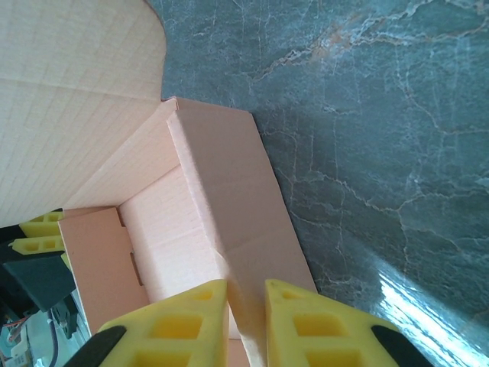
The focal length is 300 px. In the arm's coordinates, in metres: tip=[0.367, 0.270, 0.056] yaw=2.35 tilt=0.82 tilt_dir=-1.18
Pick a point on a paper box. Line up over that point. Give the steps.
Paper box: at (165, 187)
Where the gripper would land: (253, 290)
Error right in the picture ≈ -0.093 m
Error up in the picture ≈ 0.017 m
Picture right, in the arm's axes = (cos(yaw), sin(yaw)) = (cos(2.35), sin(2.35)) = (-0.703, 0.711)
Picture up, in the arm's axes = (-sin(yaw), cos(yaw)) = (-0.711, -0.703)
Move = error right × picture right + error up × picture up = -0.093 × (-0.703, 0.711) + 0.017 × (-0.711, -0.703) = (0.053, -0.078) m
Target = tip + move = (0.367, 0.270) + (0.053, -0.078) = (0.420, 0.192) m
Length of the move = √(0.053² + (-0.078)²) = 0.094 m
Lined up before the move (within 0.02 m)? 0.094 ≥ 0.02, so no
